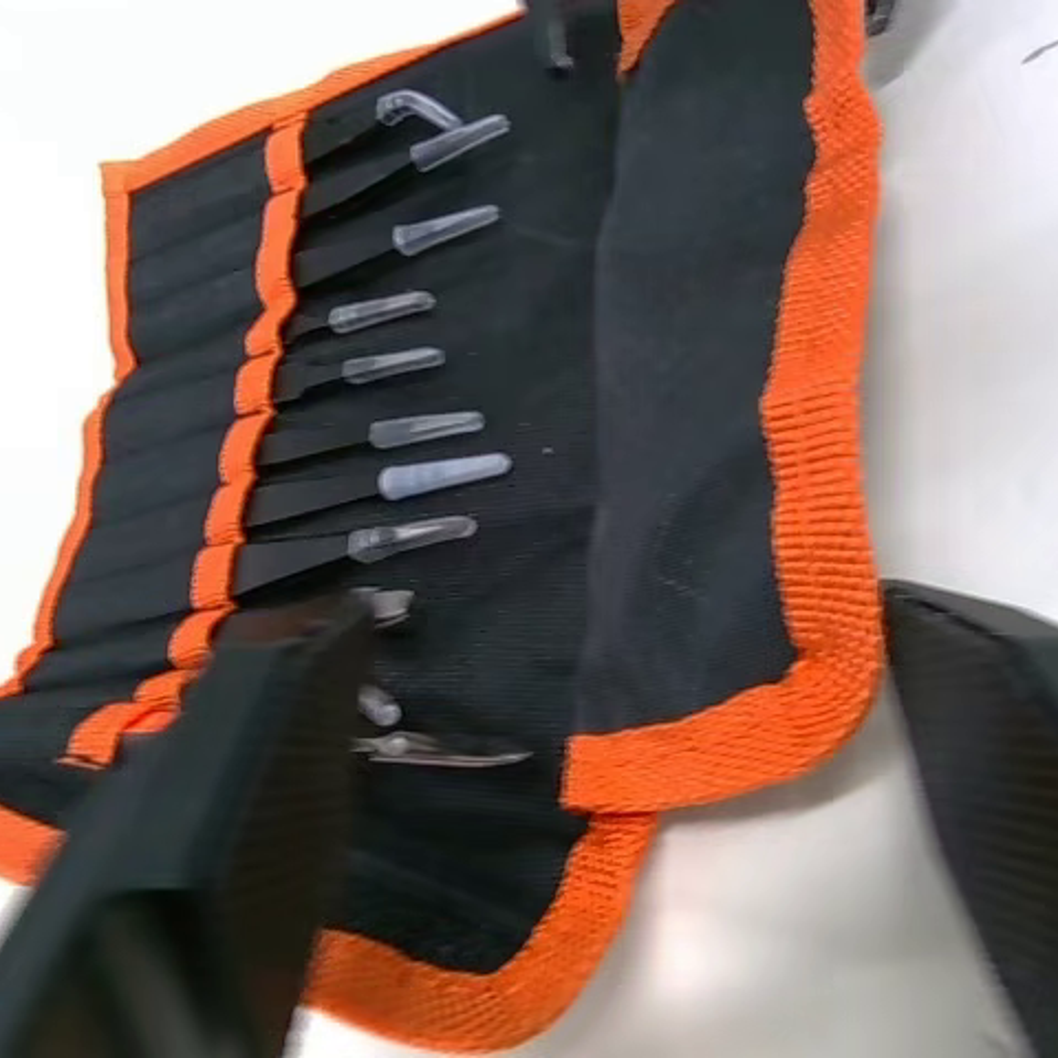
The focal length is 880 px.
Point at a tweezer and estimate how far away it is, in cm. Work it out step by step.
Pixel: (322, 263)
Opposite edges: (294, 272), (499, 211)
Size in pixels = √((499 - 294)² + (272 - 211)²) = 214 px
Actual size ≈ 4.2 cm
Depth = focal length · actual size / size in pixels = 880 · 4.2 / 214 = 17.3 cm
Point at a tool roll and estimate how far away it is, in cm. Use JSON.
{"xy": [490, 336], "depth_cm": 15.1}
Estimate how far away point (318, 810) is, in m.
0.077
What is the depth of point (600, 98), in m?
0.153
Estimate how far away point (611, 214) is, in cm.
13.5
